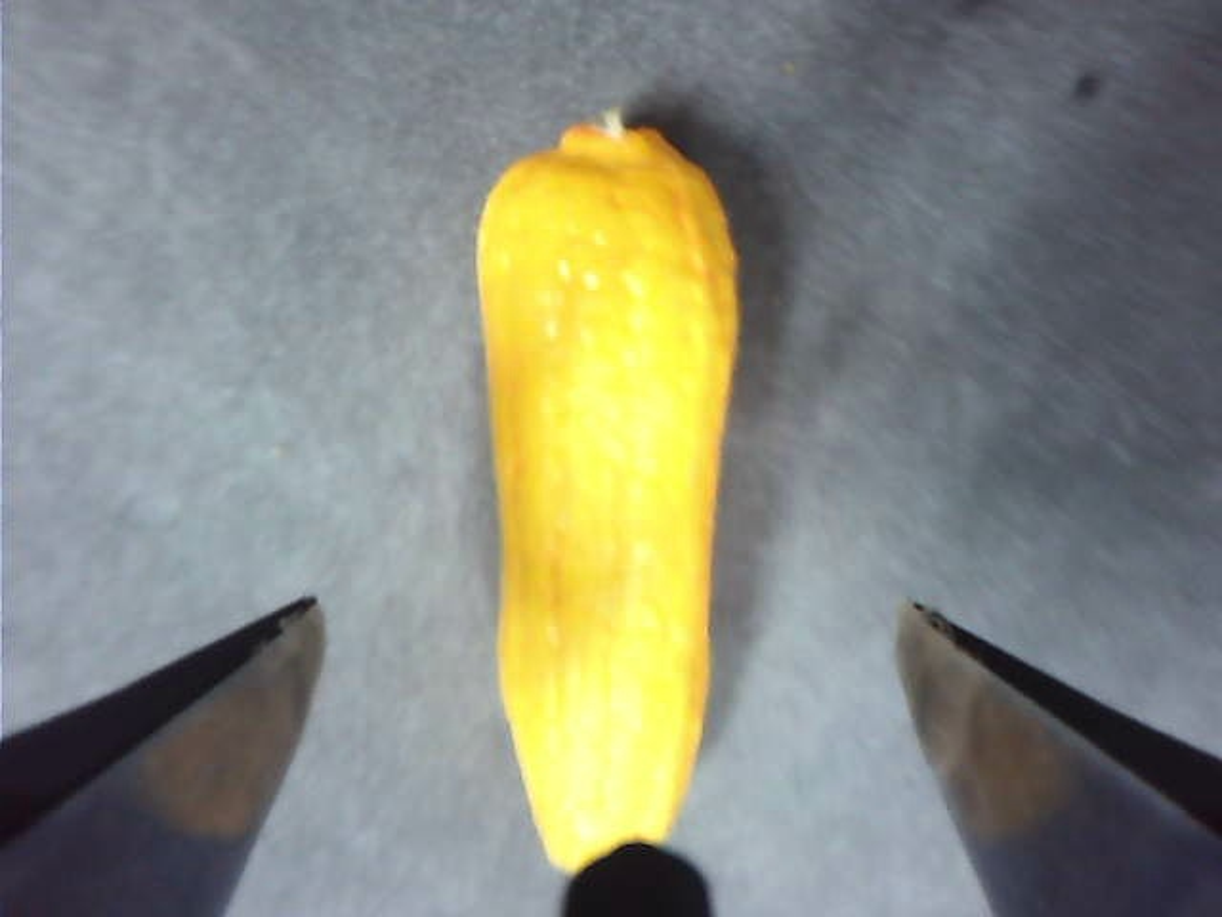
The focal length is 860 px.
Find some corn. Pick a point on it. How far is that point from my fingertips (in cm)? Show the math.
Where the fingertips would meet: at (625, 621), depth ≈ 13.4 cm
Corn: at (608, 480), depth ≈ 13.0 cm
Forward = object depth - fingertip depth = 13.0 - 13.4 = -0.4 cm
Right of the fingertips ≈ -0.3 cm
Down from the fingertips ≈ -2.2 cm
Total distance = √(forward² + right² + down²) = √((-0.4)² + (-0.3)² + (-2.2)²) = 2.3 cm
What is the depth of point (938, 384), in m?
0.163
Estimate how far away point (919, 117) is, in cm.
15.3
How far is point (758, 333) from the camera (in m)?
0.163
